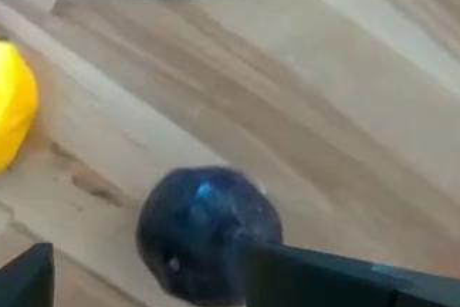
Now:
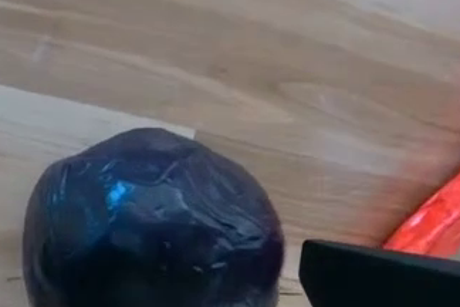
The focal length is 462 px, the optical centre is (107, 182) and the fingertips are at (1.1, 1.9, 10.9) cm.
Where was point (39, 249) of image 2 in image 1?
[152, 208]
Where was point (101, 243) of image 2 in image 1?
[185, 211]
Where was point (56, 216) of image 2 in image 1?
[168, 191]
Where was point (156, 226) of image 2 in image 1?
[216, 212]
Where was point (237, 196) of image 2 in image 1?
[261, 214]
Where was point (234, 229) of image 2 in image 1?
[251, 227]
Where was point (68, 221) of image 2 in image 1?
[173, 195]
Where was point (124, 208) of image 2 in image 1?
[204, 197]
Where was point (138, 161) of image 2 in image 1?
[219, 179]
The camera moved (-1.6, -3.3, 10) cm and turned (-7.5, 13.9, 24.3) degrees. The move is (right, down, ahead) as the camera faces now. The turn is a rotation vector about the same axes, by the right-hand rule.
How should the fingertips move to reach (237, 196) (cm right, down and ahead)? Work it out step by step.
Match in image 1: (261, 214)
Lens distortion: small
Corrected for the turn = (261, 214) rotated by (7.5, -13.9, -24.3) degrees = (134, 114)
Disparity in x = 134 - 237 = -103 px
Pixels from centre = 134 - 107 = 27 px
Depth = (focal length * move right - pixels from centre * move ahead) / disparity = (462 * (-1.6) - 27 * 10) / (-103) = (-739.2 - 270) / (-103) = -1009.2 / (-103) = 9.8 cm
Right of the camera = (x - centre x) * depth / focal length = (237 - 107) * 9.8 / 462 = 2.8 cm
Down from the camera = (y - centre y) * depth / focal length = (196 - 182) * 9.8 / 462 = 0.3 cm
From the fingertips = (right, down, depth) - fingertips = (2.8, 0.3, 9.8) - (1.1, 1.9, 10.9) = (1.7, -1.6, -1.1) cm
Between the fingers? no
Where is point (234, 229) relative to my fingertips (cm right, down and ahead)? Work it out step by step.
Match in image 1: (251, 227)
Lens distortion: small
Corrected for the turn = (251, 227) rotated by (7.5, -13.9, -24.3) degrees = (131, 130)
Disparity in x = 131 - 234 = -103 px
Pixels from centre = 131 - 107 = 24 px
Depth = (focal length * move right - pixels from centre * move ahead) / disparity = (462 * (-1.6) - 24 * 10) / (-103) = (-739.2 - 240) / (-103) = -979.2 / (-103) = 9.5 cm
Right of the camera = (x - centre x) * depth / focal length = (234 - 107) * 9.5 / 462 = 2.6 cm
Down from the camera = (y - centre y) * depth / focal length = (229 - 182) * 9.5 / 462 = 1.0 cm
From the fingertips = (right, down, depth) - fingertips = (2.6, 1.0, 9.5) - (1.1, 1.9, 10.9) = (1.5, -0.9, -1.4) cm
Between the fingers? maybe
